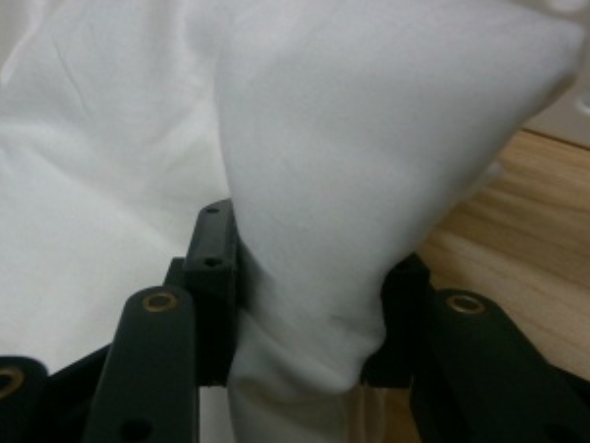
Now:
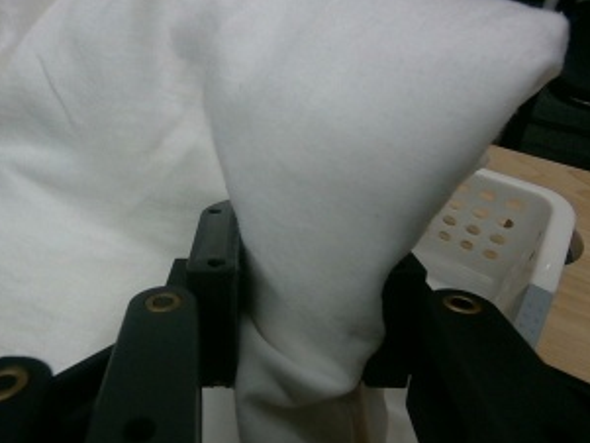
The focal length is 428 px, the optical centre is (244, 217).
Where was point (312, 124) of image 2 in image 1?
moved
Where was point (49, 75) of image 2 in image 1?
moved
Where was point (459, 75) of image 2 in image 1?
moved
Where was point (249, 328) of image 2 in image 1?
moved
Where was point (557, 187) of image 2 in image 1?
out of view
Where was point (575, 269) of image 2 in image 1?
out of view
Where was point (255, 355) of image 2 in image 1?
moved
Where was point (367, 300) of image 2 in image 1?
moved
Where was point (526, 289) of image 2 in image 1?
out of view
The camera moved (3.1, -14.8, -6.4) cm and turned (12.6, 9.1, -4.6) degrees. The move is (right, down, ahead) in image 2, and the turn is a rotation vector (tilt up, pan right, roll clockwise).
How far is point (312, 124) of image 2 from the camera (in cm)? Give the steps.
Same point in image 1: it moved, so can't triangulate
Depth ≈ 7.2 cm
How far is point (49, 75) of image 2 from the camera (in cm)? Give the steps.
Same point in image 1: it moved, so can't triangulate
Depth ≈ 13.0 cm
